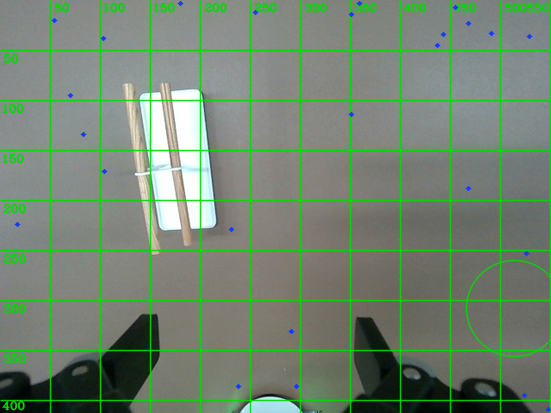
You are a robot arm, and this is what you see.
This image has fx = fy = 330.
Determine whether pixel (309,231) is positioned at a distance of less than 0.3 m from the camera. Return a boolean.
False
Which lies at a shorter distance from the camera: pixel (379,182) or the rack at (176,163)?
The rack at (176,163)
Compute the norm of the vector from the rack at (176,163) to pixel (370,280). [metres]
0.400 m
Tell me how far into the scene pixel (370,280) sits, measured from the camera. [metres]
0.622 m
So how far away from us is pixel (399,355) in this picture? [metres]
0.657 m
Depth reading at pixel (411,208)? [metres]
0.586 m
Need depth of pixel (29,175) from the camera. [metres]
0.602 m
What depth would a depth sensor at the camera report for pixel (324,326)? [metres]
0.649 m
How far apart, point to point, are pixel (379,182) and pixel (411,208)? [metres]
0.076 m
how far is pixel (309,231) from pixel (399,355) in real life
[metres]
0.316 m
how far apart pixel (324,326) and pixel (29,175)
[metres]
0.616 m
